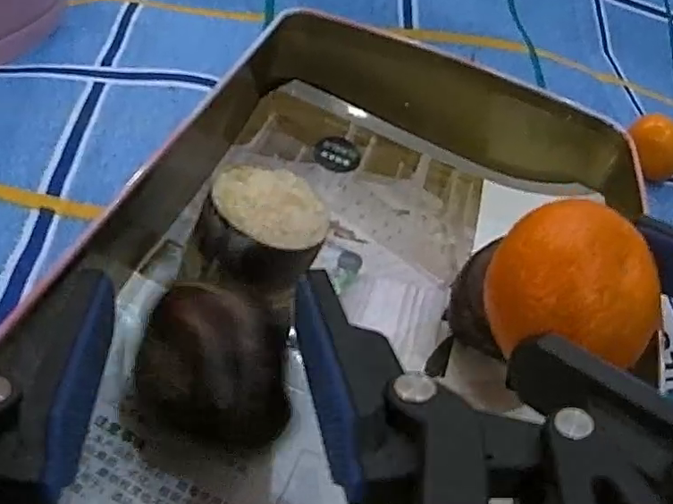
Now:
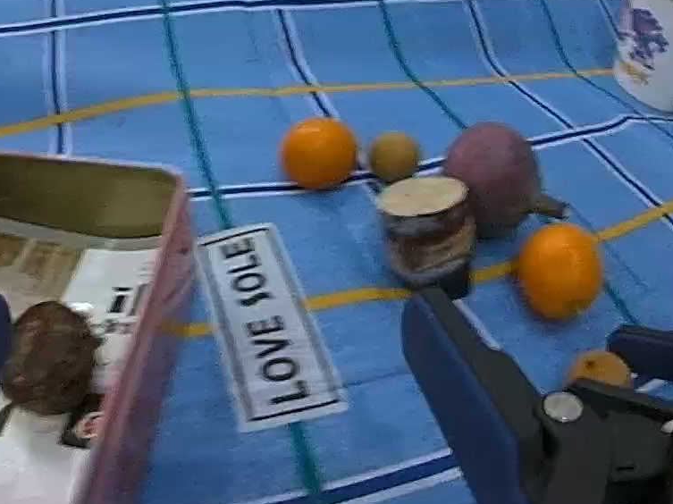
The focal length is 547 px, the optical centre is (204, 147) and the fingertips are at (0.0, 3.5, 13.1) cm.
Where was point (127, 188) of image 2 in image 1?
[533, 126]
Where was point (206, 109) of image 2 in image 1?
[550, 72]
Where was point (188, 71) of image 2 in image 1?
[526, 28]
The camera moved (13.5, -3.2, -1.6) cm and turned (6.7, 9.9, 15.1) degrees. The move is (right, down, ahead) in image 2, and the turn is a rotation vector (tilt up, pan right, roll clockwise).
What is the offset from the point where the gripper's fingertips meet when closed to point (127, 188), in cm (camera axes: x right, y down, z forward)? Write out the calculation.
Match in image 1: (533, 126)
Lens distortion: too large to triangulate
Estimated depth: about 21.9 cm
Right of the camera = (x - centre x) * depth / focal length = (127 - 204) * 21.9 / 547 = -3.1 cm
Down from the camera = (y - centre y) * depth / focal length = (188 - 147) * 21.9 / 547 = 1.6 cm
Offset = (right, down, depth) - fingertips = (-3.1, 1.6, 21.9) - (0.0, 3.5, 13.1) = (-3.1, -1.9, 8.8) cm
Would the fingertips close on that exact spot? no
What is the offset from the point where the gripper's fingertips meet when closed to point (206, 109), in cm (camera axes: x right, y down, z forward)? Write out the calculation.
Match in image 1: (550, 72)
Lens distortion: too large to triangulate
Estimated depth: about 31.9 cm
Right of the camera = (x - centre x) * depth / focal length = (206 - 204) * 31.9 / 547 = 0.1 cm
Down from the camera = (y - centre y) * depth / focal length = (109 - 147) * 31.9 / 547 = -2.2 cm
Offset = (right, down, depth) - fingertips = (0.1, -2.2, 31.9) - (0.0, 3.5, 13.1) = (0.1, -5.7, 18.8) cm
Would the fingertips close on that exact spot? no
